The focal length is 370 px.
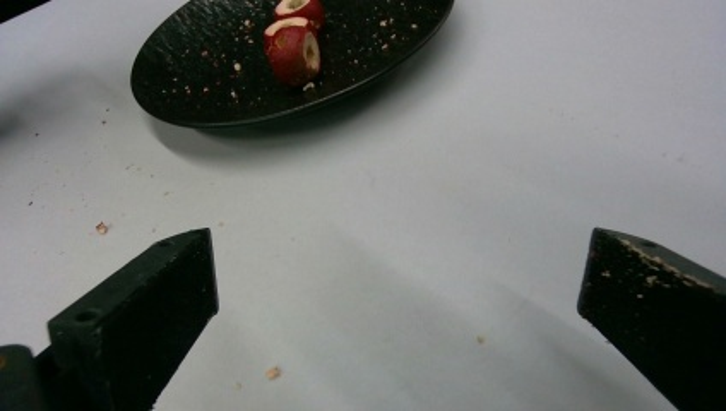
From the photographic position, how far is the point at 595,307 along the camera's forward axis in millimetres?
81

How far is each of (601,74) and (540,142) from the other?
0.05m

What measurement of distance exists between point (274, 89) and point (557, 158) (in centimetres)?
14.5

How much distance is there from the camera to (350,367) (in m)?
0.12

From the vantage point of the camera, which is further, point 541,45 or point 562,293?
point 541,45

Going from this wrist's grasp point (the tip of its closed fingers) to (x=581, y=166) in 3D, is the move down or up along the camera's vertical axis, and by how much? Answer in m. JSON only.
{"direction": "up", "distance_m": 0.022}

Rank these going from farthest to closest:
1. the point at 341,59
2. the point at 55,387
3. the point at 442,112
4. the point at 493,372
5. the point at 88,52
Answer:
the point at 88,52
the point at 341,59
the point at 442,112
the point at 493,372
the point at 55,387

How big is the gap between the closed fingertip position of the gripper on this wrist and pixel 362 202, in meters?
0.05

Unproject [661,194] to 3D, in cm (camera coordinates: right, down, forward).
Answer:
(10.6, -0.4, 13.1)

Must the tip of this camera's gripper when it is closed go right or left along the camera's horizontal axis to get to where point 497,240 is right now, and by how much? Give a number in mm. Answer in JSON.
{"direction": "right", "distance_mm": 40}

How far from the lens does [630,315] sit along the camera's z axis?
72mm

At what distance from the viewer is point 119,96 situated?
10.51 inches

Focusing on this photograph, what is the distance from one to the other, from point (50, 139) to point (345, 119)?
0.696ft

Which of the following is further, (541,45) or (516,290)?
(541,45)

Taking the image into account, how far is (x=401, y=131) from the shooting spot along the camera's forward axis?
0.591 feet

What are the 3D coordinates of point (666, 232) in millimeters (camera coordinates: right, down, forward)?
(101, 9, 123)

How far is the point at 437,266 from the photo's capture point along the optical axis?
0.440 feet

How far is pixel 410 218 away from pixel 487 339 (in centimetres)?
5.3

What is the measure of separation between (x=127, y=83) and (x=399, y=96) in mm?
214

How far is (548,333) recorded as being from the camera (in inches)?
4.43

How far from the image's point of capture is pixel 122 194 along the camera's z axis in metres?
0.20

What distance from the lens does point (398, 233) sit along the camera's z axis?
0.479ft

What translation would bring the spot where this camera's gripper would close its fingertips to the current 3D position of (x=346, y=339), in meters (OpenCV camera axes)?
(-0.014, 0.039, 0.013)

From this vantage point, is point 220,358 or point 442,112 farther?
point 442,112

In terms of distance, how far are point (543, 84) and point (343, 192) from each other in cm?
11.0

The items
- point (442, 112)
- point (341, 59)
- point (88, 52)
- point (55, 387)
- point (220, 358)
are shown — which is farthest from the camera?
point (88, 52)

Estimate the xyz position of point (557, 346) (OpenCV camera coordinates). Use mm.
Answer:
(58, 42, 110)
